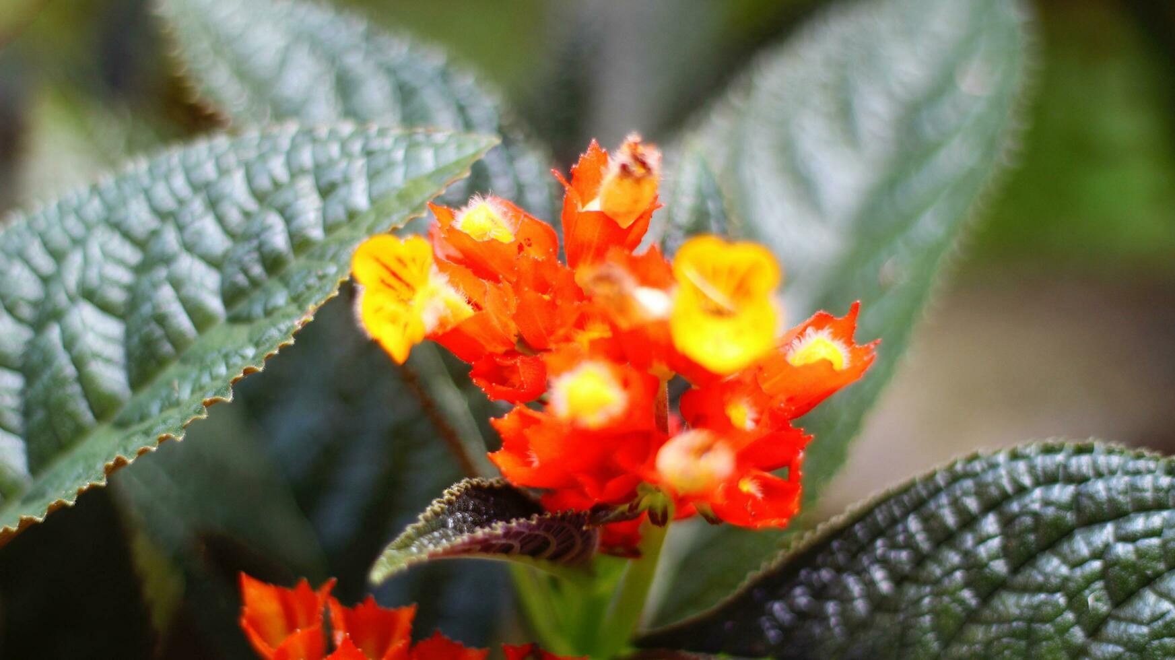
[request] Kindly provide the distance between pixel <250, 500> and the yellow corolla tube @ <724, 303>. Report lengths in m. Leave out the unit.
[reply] 0.134
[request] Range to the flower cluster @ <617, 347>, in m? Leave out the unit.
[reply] 0.189
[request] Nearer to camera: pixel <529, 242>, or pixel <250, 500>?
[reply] pixel <529, 242>
